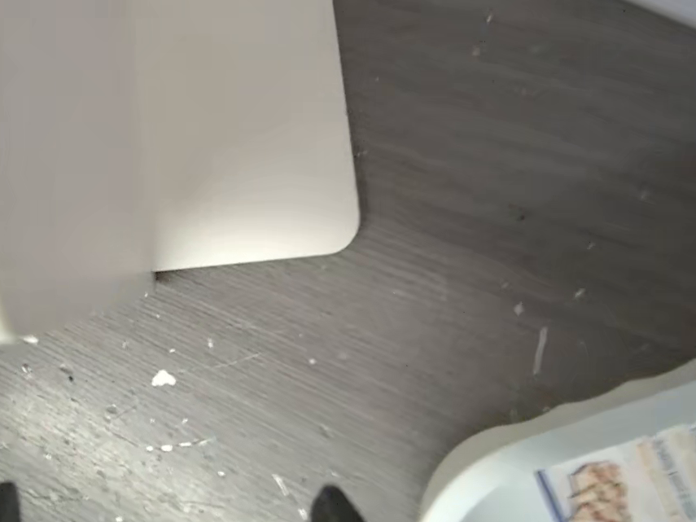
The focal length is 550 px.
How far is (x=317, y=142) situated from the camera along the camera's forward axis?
0.24 metres

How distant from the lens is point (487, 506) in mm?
239

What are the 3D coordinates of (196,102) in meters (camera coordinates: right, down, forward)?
(-0.069, -0.068, 0.240)

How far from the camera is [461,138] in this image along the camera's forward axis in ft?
0.79

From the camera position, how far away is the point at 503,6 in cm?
24.1

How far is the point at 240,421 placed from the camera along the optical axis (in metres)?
0.24

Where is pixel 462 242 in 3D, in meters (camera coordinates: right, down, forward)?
(0.042, -0.008, 0.241)

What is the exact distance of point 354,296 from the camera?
240 millimetres

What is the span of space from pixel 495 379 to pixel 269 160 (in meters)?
0.12

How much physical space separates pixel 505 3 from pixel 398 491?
187 millimetres

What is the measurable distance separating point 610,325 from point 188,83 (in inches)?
7.46

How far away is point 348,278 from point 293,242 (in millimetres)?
26

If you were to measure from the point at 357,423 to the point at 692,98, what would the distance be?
0.551ft

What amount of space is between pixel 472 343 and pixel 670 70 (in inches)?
4.70

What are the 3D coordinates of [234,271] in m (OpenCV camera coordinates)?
(-0.051, 0.005, 0.241)

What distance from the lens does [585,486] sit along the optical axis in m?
0.24

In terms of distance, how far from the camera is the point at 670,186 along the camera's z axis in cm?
24.1

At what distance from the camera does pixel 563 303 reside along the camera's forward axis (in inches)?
9.47
